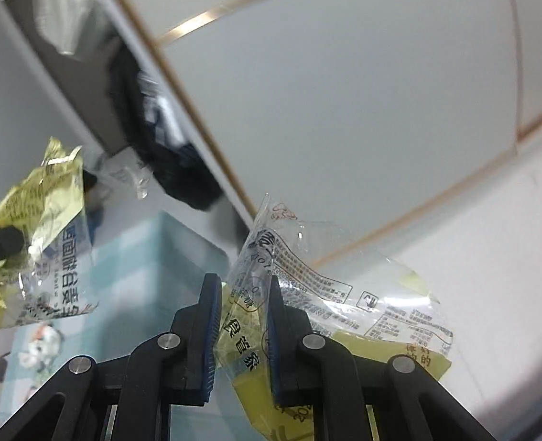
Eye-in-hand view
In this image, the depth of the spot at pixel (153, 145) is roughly 57 centimetres.
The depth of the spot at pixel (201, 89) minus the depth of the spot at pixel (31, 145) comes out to -113 centimetres.
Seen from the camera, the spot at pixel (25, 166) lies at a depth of 138 centimetres.
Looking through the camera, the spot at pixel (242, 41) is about 34 centimetres away.
